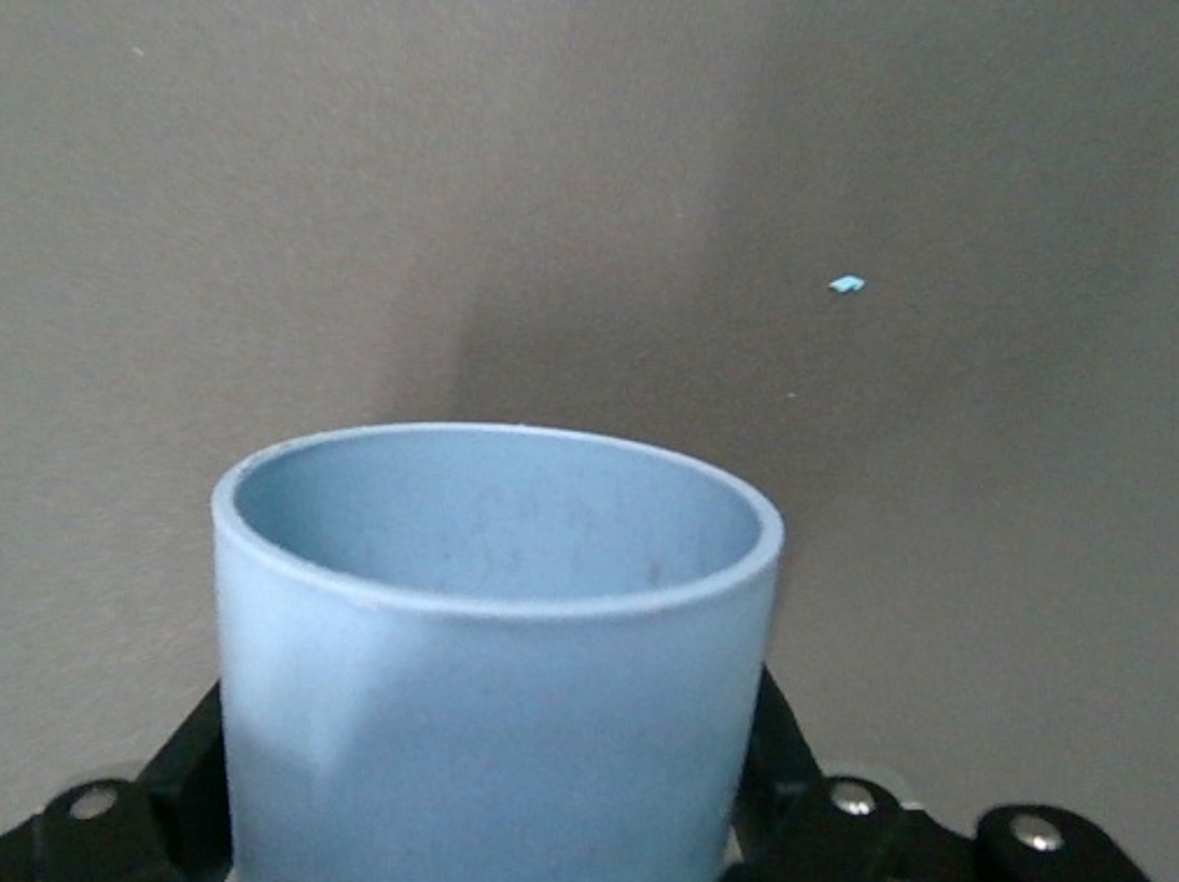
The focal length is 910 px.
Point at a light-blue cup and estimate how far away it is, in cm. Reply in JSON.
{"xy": [493, 628], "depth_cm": 9.3}
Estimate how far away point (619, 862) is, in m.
0.11
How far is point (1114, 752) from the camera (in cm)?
21.4
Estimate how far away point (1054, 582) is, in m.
0.21
